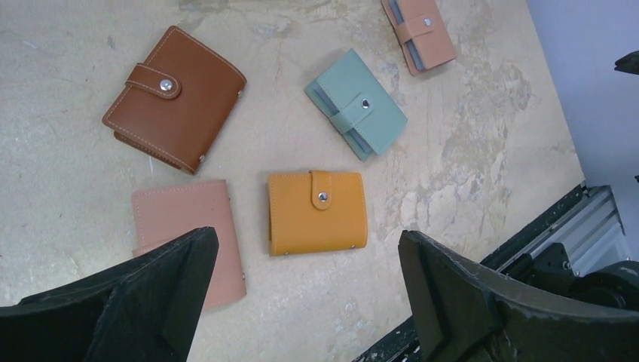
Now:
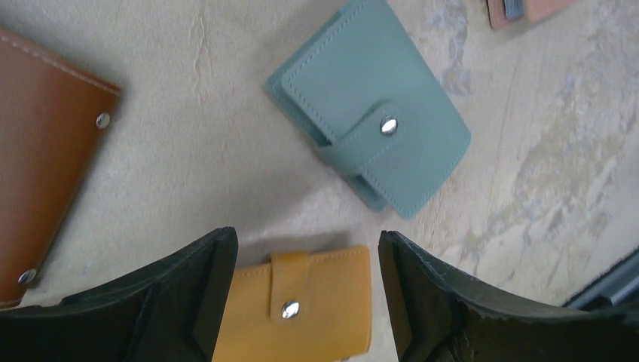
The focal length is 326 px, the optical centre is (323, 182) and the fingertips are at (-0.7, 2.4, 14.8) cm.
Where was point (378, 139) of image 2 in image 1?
[361, 109]
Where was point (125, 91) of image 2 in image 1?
[247, 83]
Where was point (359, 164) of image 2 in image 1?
[352, 121]
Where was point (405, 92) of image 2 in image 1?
[371, 91]
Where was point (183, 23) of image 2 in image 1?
[270, 61]
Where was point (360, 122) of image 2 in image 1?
[352, 100]
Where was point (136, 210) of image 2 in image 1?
[245, 141]
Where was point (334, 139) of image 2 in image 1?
[341, 108]
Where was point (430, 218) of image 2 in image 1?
[394, 171]
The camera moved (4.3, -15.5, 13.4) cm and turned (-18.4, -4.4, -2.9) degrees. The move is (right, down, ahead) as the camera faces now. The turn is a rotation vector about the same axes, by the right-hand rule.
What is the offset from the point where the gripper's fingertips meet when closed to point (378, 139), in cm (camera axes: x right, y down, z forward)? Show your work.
In image 1: (361, 109)
Lens distortion: small
With the camera's turn undone = (361, 109) rotated by (18.4, 4.4, 2.9) degrees = (401, -13)
Parallax in y = -13 - 139 = -152 px
Pixels from centre = -13 - 182 = -195 px
Depth = (focal length * move down - pixels from centre * move ahead) / parallax = (326 * (-15.5) - (-195) * 13.4) / (-152) = (-5053 - (-2613)) / (-152) = -2440 / (-152) = 16.1 cm
Right of the camera = (x - centre x) * depth / focal length = (378 - 323) * 16.1 / 326 = 2.7 cm
Down from the camera = (y - centre y) * depth / focal length = (139 - 182) * 16.1 / 326 = -2.1 cm
Offset = (right, down, depth) - fingertips = (2.7, -2.1, 16.1) - (-0.7, 2.4, 14.8) = (3.4, -4.5, 1.3) cm
Between the fingers? no
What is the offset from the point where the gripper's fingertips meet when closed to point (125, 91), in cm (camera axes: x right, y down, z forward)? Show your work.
In image 1: (247, 83)
Lens distortion: small
With the camera's turn undone = (247, 83) rotated by (18.4, 4.4, 2.9) degrees = (271, -50)
Parallax in x = 271 - 125 = 146 px
Pixels from centre = 271 - 323 = -52 px
Depth = (focal length * move right - pixels from centre * move ahead) / parallax = (326 * 4.3 - (-52) * 13.4) / 146 = (1401.8 - (-696.8)) / 146 = 2098.6 / 146 = 14.4 cm
Right of the camera ~ -8.9 cm
Down from the camera ~ -4.1 cm
Offset = (right, down, depth) - fingertips = (-8.9, -4.1, 14.4) - (-0.7, 2.4, 14.8) = (-8.2, -6.5, -0.4) cm
Between the fingers? no
